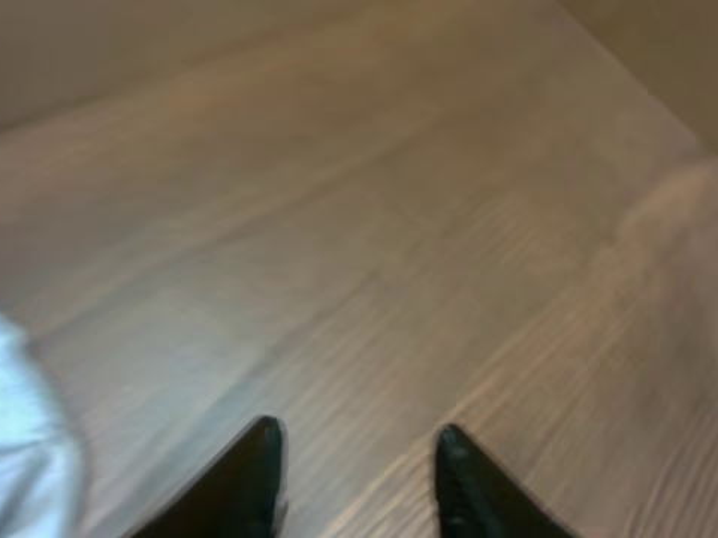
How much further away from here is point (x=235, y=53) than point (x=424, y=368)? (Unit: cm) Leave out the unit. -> 8.5
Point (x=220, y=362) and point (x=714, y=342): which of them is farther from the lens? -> point (x=714, y=342)
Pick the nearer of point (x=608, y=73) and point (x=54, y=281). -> point (x=54, y=281)
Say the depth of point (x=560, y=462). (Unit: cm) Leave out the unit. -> 38.3
